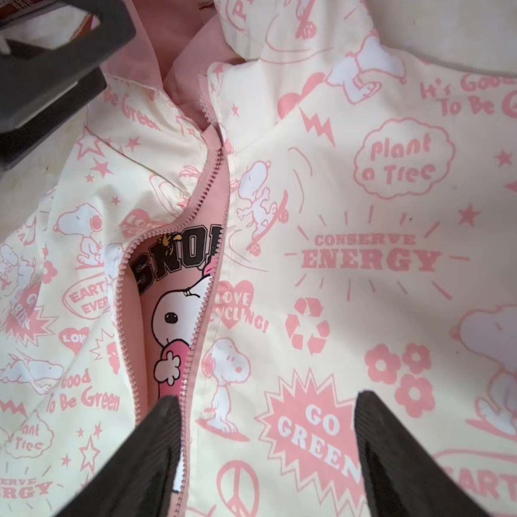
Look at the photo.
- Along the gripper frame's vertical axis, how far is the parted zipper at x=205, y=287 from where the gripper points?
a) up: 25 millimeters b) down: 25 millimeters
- b
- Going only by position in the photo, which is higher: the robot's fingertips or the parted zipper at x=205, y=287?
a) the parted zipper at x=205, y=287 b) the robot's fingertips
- a
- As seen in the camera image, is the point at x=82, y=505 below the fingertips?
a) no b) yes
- b
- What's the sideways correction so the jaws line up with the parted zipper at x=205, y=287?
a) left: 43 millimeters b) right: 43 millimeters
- a
